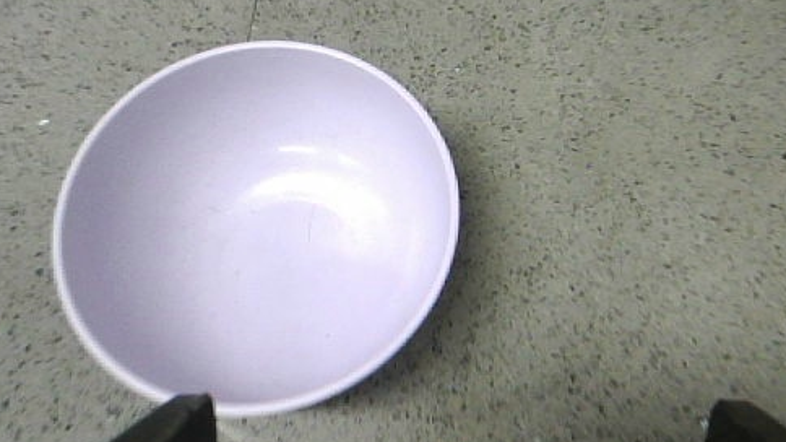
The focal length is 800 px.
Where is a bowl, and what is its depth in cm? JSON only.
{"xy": [260, 212], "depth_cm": 31.5}
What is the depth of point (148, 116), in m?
0.292
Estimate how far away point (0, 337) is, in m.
0.309
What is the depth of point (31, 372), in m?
0.304
